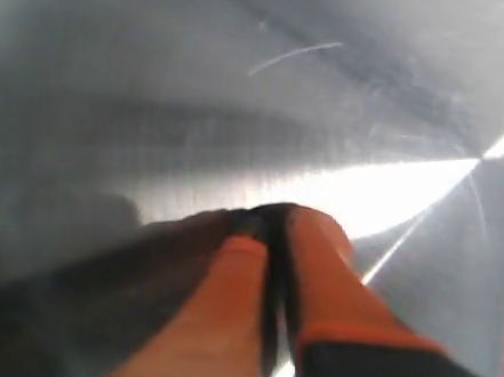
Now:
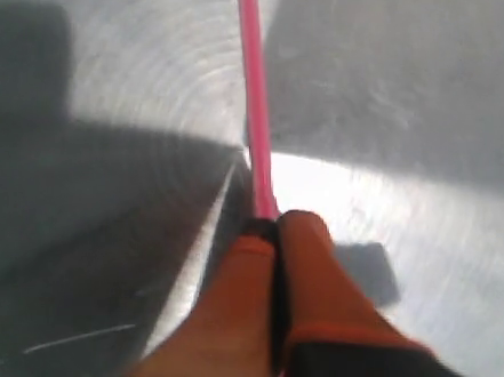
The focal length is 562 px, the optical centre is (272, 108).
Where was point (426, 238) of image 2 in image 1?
out of view
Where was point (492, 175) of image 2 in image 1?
out of view
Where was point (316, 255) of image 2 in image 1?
on the gripper
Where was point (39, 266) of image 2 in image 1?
hidden
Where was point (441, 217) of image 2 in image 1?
out of view
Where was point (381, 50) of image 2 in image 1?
out of view
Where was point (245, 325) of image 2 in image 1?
on the gripper
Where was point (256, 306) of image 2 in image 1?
on the gripper
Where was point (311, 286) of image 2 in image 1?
on the gripper
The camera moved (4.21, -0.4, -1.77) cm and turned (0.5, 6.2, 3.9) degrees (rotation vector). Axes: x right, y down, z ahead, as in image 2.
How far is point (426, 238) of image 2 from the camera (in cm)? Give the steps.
Same point in image 1: out of view, so can't triangulate
Depth by eye ≈ 16.7 cm
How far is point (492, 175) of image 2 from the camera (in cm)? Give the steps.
Same point in image 1: out of view, so can't triangulate
Depth by eye ≈ 17.1 cm
